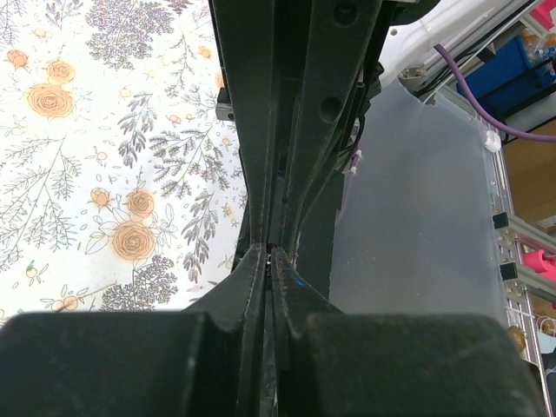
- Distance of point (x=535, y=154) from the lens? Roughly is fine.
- 74 in
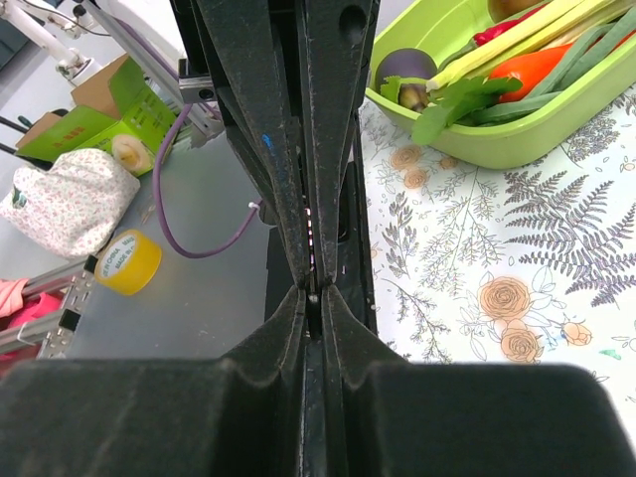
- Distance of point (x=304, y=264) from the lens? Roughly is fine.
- 5 in
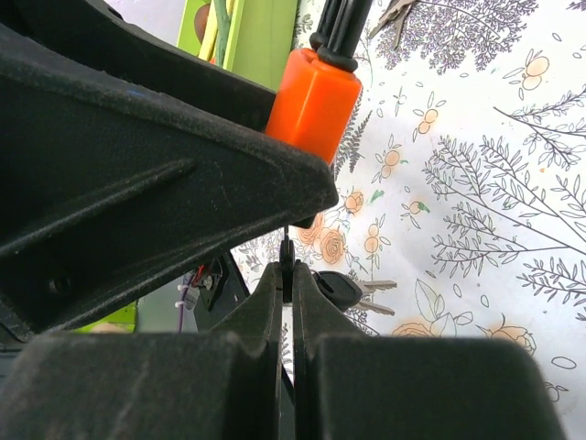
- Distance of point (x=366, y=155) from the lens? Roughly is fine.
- 11 in
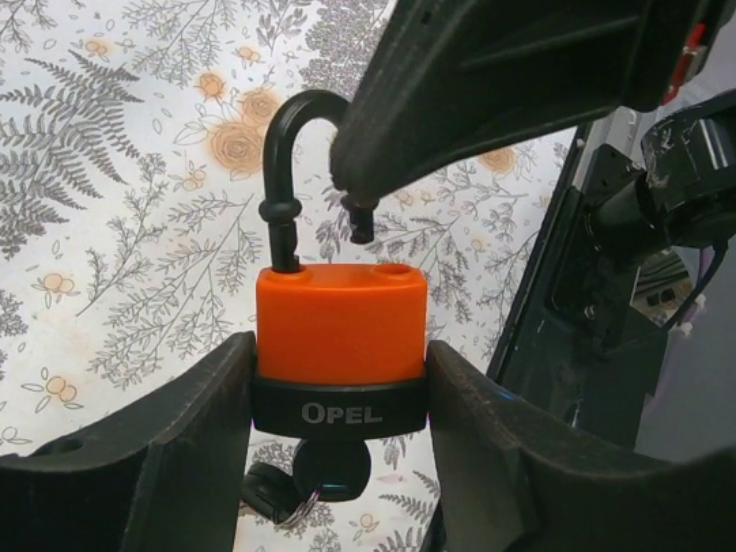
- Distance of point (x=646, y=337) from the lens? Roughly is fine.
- 18 in
